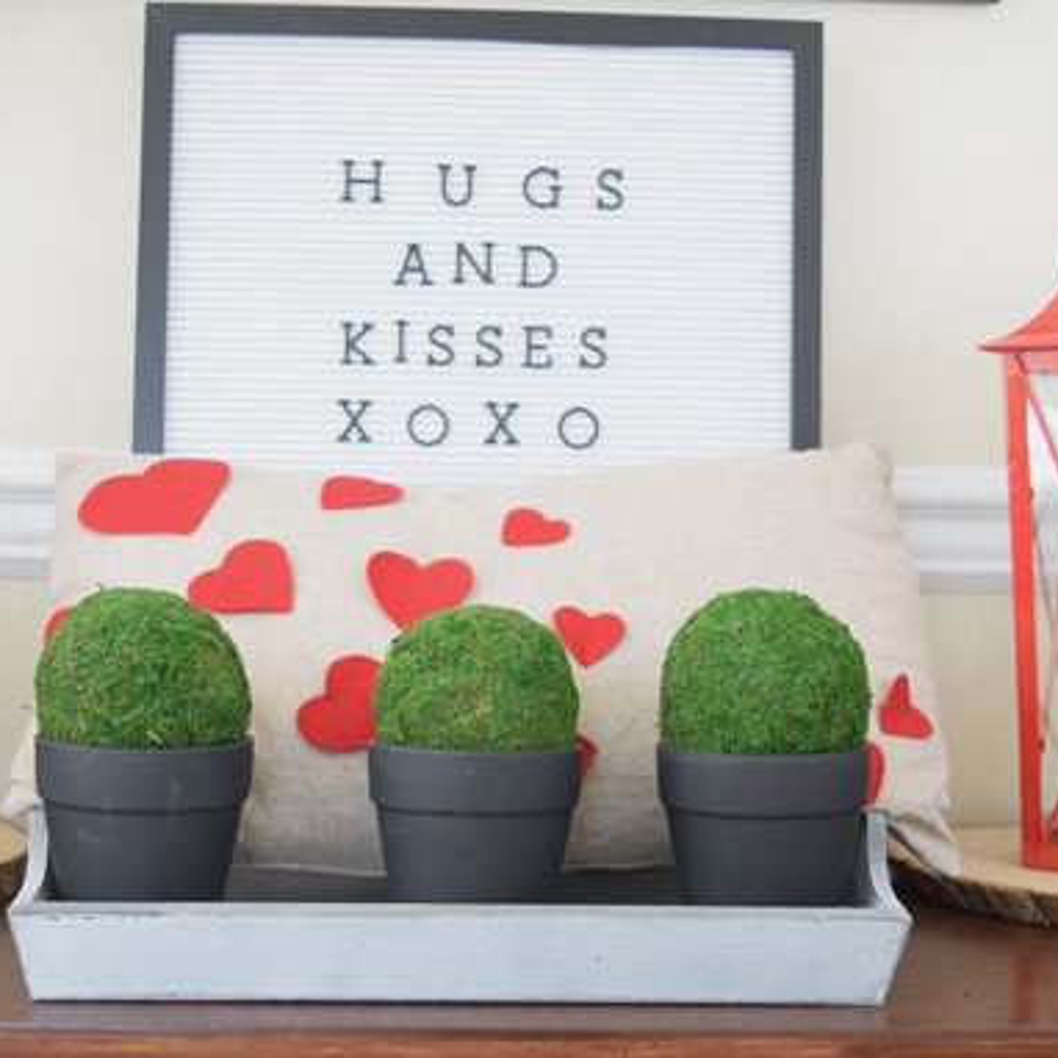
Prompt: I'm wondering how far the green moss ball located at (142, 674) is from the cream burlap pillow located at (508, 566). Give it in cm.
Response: Around 26.8 cm.

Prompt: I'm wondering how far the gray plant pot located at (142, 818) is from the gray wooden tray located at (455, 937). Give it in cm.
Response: Around 16.0 cm.

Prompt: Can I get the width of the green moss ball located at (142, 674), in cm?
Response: Around 10.1 cm.

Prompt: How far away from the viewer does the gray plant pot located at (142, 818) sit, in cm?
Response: Around 115.7 cm.

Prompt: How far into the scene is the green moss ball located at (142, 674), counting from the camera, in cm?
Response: Around 114.7 cm.

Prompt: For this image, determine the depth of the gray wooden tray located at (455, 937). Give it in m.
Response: Around 1.131 m.

